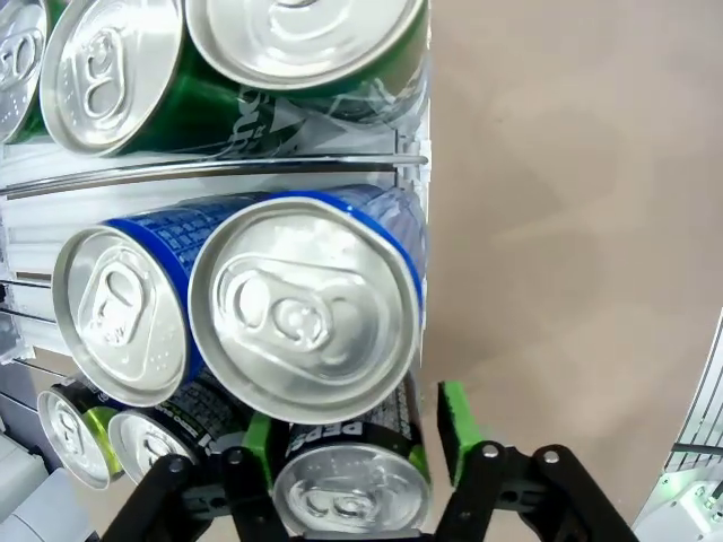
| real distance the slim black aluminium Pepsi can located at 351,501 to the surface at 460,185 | 6 inches |
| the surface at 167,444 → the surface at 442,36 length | 9 inches |
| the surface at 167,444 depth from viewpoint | 5 inches |
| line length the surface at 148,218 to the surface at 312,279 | 2 inches |
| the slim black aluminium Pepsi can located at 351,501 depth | 4 inches |
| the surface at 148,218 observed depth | 4 inches |
